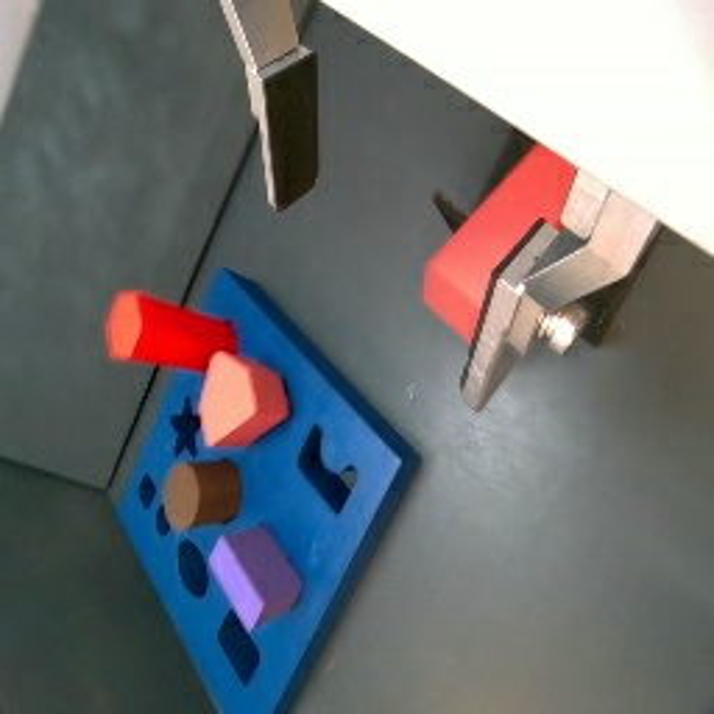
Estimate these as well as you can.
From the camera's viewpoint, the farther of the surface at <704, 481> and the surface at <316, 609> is the surface at <316, 609>.
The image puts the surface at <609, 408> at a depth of 30.1 centimetres.
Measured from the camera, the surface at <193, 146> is 46.3 centimetres away.
